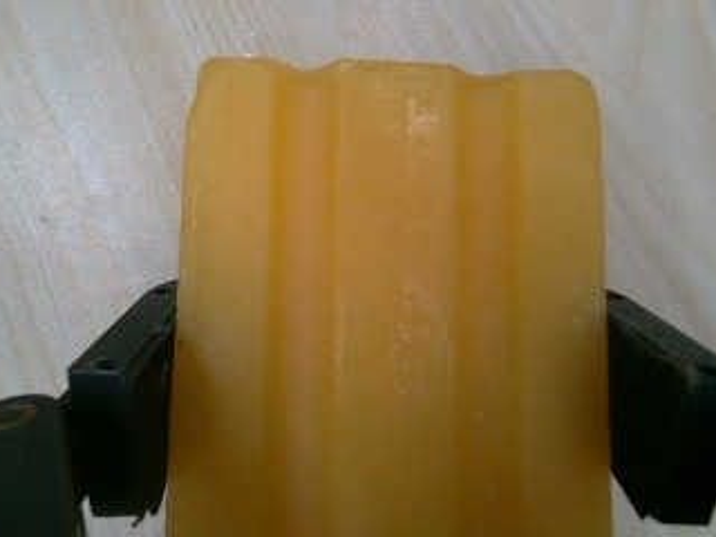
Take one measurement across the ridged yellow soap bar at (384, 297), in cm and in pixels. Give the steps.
True span ~ 6.6 cm
Endpoints: (177, 297), (605, 297)
Span in the image = 605 - 177 = 428 px
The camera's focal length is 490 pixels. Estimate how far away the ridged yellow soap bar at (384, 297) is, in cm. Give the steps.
Depth = focal length * true span / span in the image = 490 * 6.6 / 428 = 7.6 cm
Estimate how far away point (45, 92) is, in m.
0.113
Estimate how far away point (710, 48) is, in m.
0.120
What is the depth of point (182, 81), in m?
0.115
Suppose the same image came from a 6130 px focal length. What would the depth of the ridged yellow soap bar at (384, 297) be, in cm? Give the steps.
Depth = focal length * true span / span in the image = 6130 * 6.6 / 428 = 94.5 cm
